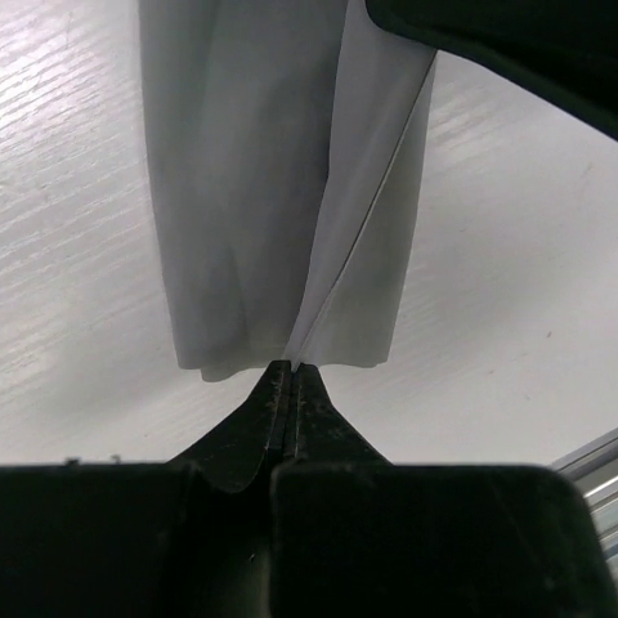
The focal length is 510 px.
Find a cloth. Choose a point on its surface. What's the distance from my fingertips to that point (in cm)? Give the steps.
Where the fingertips would meet: pixel (294, 371), depth: about 14.9 cm
Cloth: pixel (286, 108), depth: about 14.9 cm
Forward = object depth - fingertip depth = 14.9 - 14.9 = 0.0 cm
Right of the fingertips: about -0.2 cm
Down from the fingertips: about -7.8 cm
Straight-line distance = sqrt(forward^2 + right^2 + down^2) = sqrt(0.0^2 + (-0.2)^2 + (-7.8)^2) = 7.8 cm
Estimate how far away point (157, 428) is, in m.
0.186
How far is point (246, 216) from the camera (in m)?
0.161
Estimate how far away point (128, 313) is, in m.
0.165
